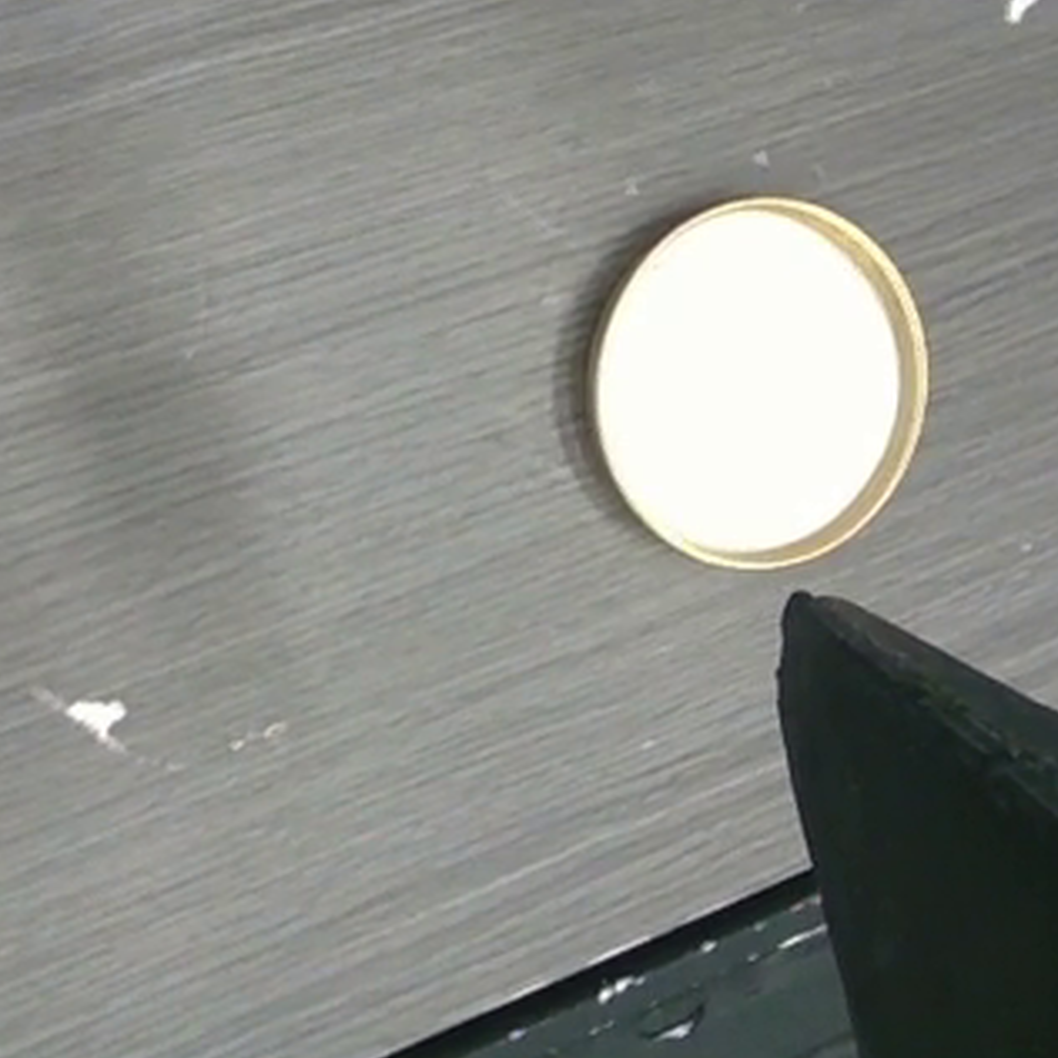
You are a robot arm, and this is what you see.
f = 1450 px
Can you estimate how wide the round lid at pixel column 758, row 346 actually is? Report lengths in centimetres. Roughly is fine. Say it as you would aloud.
Nine centimetres.
